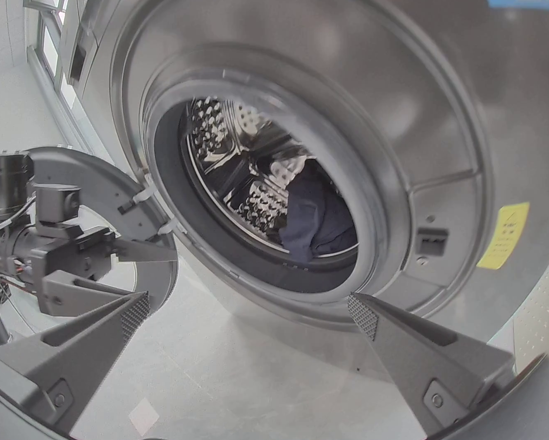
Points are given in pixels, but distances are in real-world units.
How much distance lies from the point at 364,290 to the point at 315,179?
0.236m

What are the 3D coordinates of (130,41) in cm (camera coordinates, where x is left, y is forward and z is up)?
(13.3, 13.0, 16.6)

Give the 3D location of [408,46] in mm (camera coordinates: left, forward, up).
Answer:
(-63, 69, 73)

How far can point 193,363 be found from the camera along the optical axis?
0.574 meters

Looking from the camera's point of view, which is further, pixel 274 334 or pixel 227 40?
pixel 274 334

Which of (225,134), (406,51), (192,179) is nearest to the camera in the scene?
(406,51)

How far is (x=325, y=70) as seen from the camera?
3.88 inches

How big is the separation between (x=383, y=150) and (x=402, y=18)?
0.071 meters

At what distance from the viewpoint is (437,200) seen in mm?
118

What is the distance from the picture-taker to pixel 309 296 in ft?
0.982

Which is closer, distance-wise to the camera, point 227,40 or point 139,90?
point 227,40

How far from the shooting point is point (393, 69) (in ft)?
0.266

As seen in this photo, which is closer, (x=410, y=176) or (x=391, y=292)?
(x=410, y=176)

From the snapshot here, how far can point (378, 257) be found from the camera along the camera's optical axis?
0.573 ft

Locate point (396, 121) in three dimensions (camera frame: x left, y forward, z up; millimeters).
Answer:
(-67, 100, 50)

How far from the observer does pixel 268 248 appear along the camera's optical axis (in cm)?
39.7

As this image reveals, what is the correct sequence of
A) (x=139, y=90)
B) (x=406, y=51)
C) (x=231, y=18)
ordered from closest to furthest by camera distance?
(x=406, y=51) → (x=231, y=18) → (x=139, y=90)

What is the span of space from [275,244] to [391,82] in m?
0.340

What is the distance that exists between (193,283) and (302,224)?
675 millimetres

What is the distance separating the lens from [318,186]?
38.2 centimetres

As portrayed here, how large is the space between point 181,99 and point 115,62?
0.378 feet

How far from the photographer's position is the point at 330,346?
384 mm

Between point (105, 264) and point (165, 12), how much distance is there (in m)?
0.233
